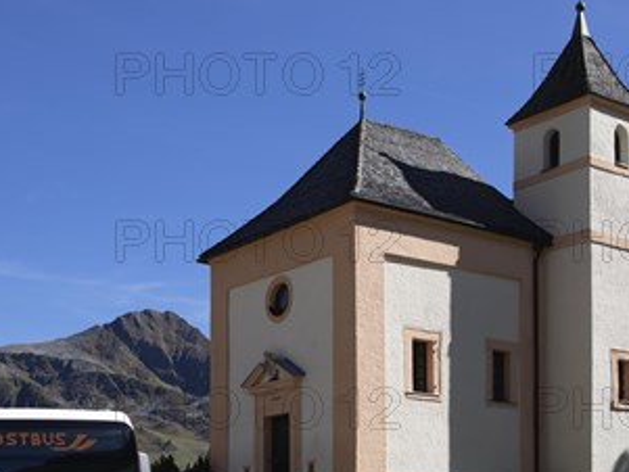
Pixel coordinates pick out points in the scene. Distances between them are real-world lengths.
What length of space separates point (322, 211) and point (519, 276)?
6.11 metres

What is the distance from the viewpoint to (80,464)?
503 inches

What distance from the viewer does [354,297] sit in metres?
31.6

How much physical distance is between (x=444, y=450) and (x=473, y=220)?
615 cm

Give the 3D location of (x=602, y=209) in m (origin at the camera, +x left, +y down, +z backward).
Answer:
(-7.81, -0.70, -35.59)

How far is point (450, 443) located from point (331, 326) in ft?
14.0

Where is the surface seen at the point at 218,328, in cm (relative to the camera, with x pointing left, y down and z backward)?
(271, 262, -3689)

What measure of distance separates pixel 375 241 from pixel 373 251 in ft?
0.93

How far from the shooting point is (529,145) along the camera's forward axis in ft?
122

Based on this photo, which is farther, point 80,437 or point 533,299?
point 533,299

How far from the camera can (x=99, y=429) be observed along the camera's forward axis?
13.2m

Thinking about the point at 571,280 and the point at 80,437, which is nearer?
the point at 80,437

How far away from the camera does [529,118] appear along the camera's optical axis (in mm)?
37215

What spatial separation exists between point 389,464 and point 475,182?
394 inches

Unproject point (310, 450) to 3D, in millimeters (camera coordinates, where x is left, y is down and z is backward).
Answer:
(104, 5296, -32227)

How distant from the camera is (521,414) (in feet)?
114

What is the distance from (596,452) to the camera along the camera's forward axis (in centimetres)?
3406

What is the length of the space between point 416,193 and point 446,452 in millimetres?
6833

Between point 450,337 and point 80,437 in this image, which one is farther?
point 450,337

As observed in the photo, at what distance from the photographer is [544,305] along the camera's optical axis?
35830mm

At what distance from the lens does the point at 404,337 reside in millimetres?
32496
